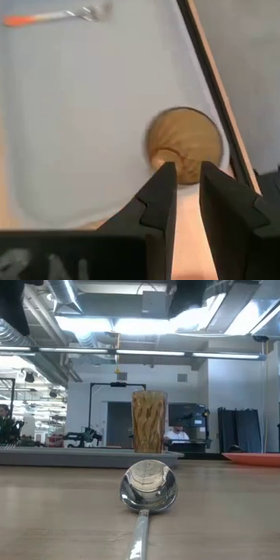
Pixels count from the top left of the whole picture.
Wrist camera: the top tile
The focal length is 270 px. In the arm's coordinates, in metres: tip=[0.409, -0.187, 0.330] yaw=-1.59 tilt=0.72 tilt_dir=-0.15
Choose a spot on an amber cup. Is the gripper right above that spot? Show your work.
Amber cup: at (182, 137)
Going straight down, the gripper lands at: (141, 217)
Gap right in the image ≈ 0.039 m
Gap up in the image ≈ 0.088 m
Image right, in the arm's axes = (cos(yaw), sin(yaw)) = (cos(-1.59), sin(-1.59)) = (-0.019, -1.000)
Image up, in the arm's axes = (-sin(yaw), cos(yaw)) = (1.000, -0.019)
Move = gap right × image right + gap up × image up = 0.039 × (-0.019, -1.000) + 0.088 × (1.000, -0.019) = (0.087, -0.041) m
New position = tip + move = (0.409, -0.187) + (0.087, -0.041) = (0.496, -0.228) m
Length of the move = √(0.087² + (-0.041)²) = 0.096 m
Lined up (within 0.02 m)? 0.096 ≥ 0.02, so no
